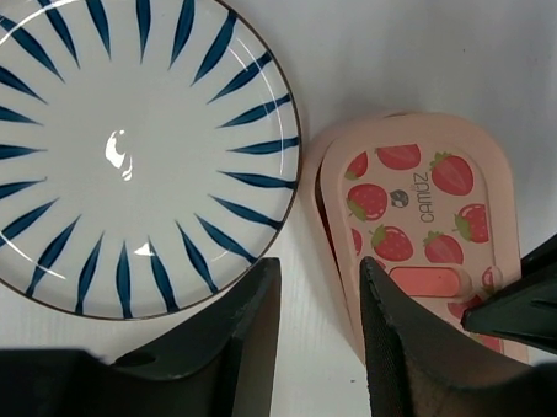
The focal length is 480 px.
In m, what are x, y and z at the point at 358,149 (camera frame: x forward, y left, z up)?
(0.256, -0.043, 0.032)

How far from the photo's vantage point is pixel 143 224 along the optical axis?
0.992ft

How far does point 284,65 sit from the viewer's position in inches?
12.07

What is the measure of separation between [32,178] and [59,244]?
0.133 feet

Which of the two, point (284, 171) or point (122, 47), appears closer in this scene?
point (122, 47)

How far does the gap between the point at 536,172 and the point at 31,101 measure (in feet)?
1.173

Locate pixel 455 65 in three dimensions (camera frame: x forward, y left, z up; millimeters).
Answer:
(334, -127, 102)

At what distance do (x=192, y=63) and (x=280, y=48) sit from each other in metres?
0.057

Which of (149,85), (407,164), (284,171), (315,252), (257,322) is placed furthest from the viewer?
(315,252)

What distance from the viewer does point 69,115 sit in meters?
0.279

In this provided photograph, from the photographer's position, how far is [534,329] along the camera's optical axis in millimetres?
237

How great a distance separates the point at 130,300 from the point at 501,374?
0.274 meters

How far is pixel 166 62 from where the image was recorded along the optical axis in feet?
0.932

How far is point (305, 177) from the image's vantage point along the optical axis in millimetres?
318

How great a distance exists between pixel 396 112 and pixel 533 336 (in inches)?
6.67

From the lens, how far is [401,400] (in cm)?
6.4

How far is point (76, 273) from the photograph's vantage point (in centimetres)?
29.7

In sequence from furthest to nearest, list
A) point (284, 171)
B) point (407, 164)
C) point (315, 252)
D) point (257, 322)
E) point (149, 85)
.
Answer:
point (315, 252)
point (284, 171)
point (149, 85)
point (407, 164)
point (257, 322)

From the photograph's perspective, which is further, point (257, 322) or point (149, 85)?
point (149, 85)

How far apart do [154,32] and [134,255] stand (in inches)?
5.24

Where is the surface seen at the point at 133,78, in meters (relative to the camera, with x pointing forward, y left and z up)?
(0.282, 0.083, 0.075)

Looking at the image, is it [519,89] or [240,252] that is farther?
[519,89]

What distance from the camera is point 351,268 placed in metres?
0.289
